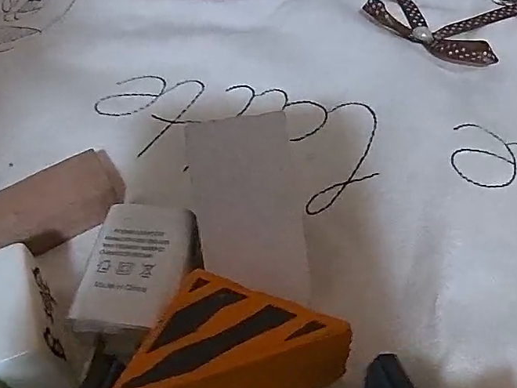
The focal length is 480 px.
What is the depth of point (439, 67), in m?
0.200
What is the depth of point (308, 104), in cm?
19.3
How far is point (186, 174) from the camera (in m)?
0.177
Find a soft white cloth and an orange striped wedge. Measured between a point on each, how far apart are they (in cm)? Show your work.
Soft white cloth: at (482, 282), depth: about 13.5 cm
Orange striped wedge: at (227, 357), depth: about 10.1 cm
Gap in the image plane: about 7.6 cm
Depth gap = 13.5 - 10.1 = 3.4 cm
Total distance = sqrt(gap in the image plane^2 + depth gap^2) = sqrt(7.6^2 + 3.4^2) = 8.3 cm
